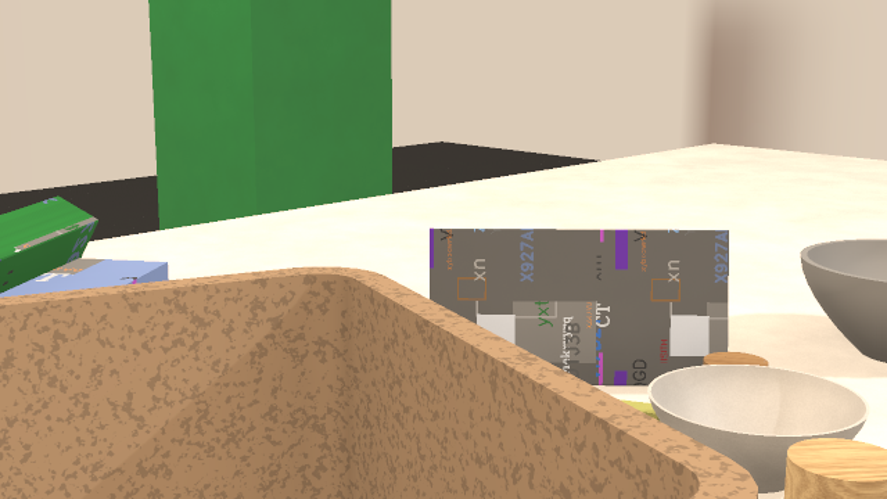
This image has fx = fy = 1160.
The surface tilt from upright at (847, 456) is 90 deg.
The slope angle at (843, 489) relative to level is 90 deg.
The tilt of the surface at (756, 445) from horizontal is 64 deg.
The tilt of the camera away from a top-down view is 78 deg.
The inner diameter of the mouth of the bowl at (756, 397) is 8 centimetres.
